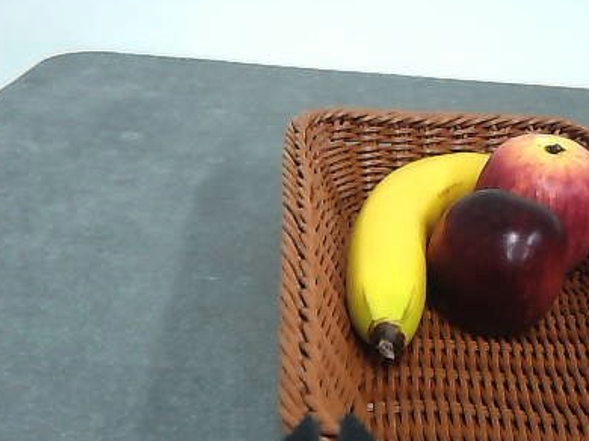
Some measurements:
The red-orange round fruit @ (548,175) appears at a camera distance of 13.2 inches.
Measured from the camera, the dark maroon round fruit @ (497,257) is 11.7 inches away.
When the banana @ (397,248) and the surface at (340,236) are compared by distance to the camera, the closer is the banana @ (397,248).
